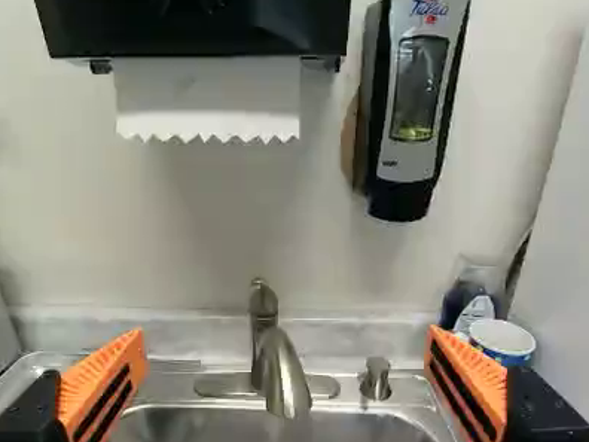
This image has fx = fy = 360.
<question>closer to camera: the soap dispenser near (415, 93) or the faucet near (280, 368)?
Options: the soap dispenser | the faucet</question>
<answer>the faucet</answer>
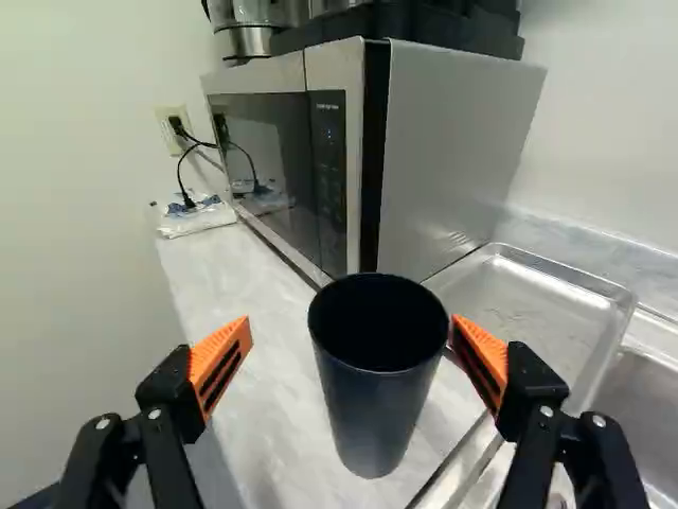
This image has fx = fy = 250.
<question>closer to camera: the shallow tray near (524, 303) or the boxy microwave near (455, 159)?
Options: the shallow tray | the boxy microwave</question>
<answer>the boxy microwave</answer>
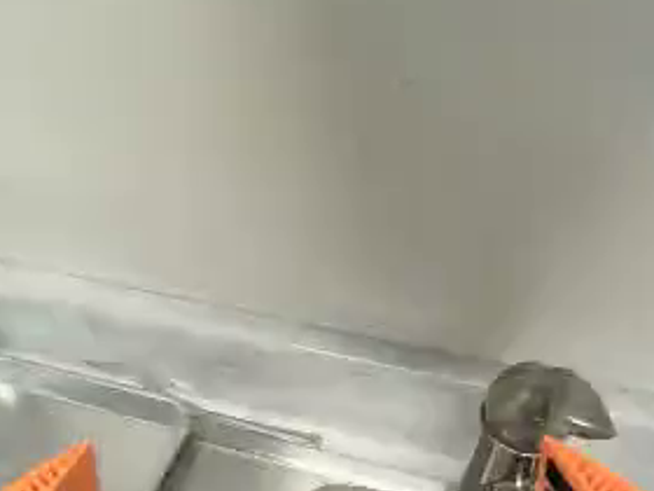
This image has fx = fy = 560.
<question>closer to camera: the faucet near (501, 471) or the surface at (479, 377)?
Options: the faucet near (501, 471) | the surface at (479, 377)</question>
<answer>the faucet near (501, 471)</answer>
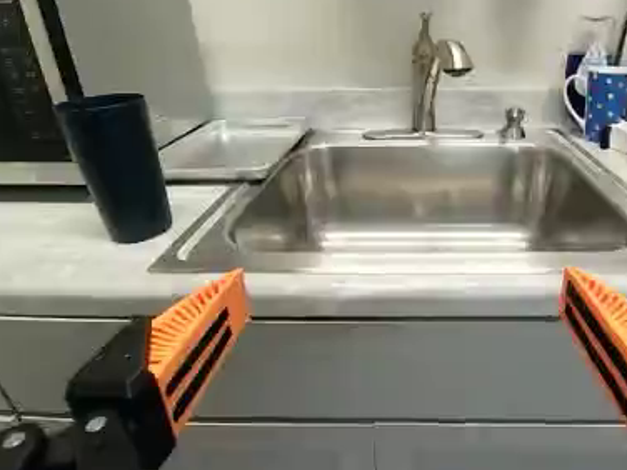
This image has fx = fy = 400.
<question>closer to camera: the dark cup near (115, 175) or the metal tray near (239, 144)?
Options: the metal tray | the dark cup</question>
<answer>the dark cup</answer>
